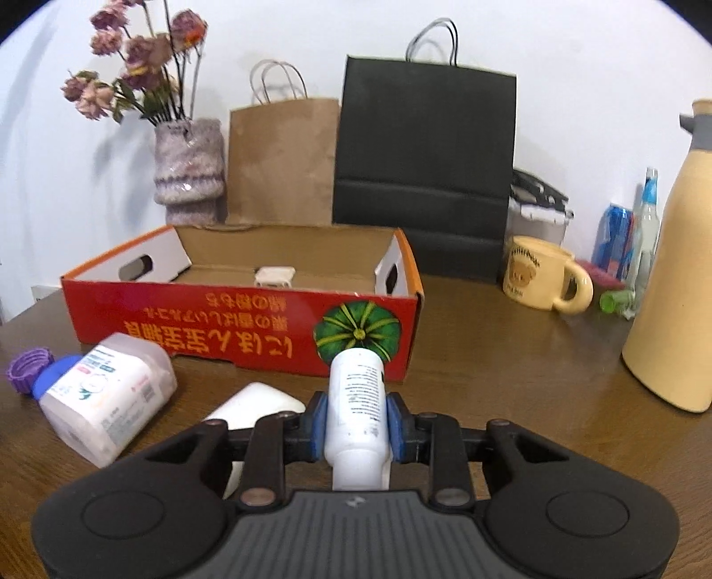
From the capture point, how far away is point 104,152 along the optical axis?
562 mm

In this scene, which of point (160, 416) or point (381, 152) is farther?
point (381, 152)

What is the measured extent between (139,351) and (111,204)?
0.721 meters

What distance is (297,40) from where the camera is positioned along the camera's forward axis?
1.425 ft

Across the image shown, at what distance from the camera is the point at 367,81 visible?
0.384 metres

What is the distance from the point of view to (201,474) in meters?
0.062

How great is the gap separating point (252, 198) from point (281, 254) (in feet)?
0.543

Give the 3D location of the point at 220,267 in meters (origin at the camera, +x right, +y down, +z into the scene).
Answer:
(-0.200, -0.079, 0.450)

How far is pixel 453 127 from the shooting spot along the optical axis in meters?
0.394

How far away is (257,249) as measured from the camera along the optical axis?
436 mm

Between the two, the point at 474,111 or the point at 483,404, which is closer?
the point at 483,404

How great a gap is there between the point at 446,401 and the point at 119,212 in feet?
2.735

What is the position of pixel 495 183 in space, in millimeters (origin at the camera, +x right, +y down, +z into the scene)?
(197, -197, 415)

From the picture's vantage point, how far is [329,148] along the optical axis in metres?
0.476

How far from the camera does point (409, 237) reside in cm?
46.8

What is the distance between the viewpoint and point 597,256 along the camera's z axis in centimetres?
52.0

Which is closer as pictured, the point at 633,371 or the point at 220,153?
the point at 633,371

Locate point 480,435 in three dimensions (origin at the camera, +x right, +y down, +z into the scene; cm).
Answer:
(3.7, 3.4, 9.0)

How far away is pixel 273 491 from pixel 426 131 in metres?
0.472

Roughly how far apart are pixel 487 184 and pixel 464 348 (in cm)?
26.5

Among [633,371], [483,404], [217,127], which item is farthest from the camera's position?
[217,127]

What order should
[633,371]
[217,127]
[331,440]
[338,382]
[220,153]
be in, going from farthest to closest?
[220,153], [217,127], [633,371], [338,382], [331,440]

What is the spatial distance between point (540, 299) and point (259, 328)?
355mm
